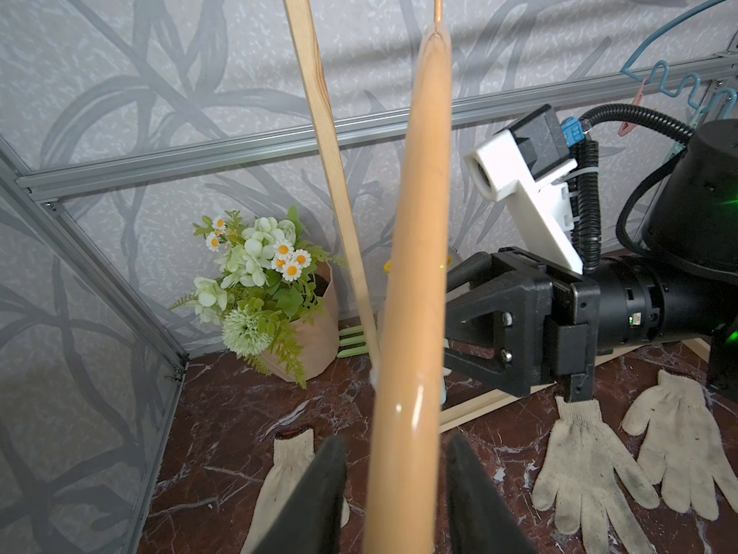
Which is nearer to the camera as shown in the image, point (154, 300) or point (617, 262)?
point (617, 262)

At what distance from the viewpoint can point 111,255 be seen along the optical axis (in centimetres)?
57.9

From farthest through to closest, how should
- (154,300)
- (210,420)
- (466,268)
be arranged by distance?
(154,300), (210,420), (466,268)

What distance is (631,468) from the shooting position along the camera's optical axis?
0.432 metres

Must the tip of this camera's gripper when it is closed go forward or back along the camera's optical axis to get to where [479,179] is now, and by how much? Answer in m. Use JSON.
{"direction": "forward", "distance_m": 0.092}

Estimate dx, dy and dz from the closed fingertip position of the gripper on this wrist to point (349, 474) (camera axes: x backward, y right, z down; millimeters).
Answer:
(-405, -36, 244)

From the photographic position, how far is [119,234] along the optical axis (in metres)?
0.559

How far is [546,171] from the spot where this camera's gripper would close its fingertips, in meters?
0.155

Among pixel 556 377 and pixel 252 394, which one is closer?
pixel 556 377

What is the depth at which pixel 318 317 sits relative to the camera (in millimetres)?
520

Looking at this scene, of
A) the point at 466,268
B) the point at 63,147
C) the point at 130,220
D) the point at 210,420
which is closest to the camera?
the point at 466,268

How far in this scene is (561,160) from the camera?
0.162 metres

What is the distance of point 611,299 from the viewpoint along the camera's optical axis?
0.554 ft

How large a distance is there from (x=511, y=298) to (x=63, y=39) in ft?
1.885

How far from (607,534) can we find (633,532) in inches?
1.24

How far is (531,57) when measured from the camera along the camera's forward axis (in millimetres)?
495

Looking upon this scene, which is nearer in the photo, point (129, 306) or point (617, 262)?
point (617, 262)

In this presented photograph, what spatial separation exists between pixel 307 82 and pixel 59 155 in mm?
497

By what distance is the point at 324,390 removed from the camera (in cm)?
60.9

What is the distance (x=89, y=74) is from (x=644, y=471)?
91.9 cm

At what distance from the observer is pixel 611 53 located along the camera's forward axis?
1.670 ft

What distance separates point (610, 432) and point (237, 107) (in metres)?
0.748

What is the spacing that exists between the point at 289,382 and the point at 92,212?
41.9cm

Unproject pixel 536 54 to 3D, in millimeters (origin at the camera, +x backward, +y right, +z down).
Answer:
(-494, 281, -347)

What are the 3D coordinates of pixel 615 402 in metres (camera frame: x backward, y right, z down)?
(-0.506, 0.430, 0.205)

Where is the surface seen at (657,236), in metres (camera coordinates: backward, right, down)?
(-0.166, 0.167, -0.022)

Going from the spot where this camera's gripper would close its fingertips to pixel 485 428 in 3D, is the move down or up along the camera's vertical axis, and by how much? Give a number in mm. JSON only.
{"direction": "down", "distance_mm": 190}
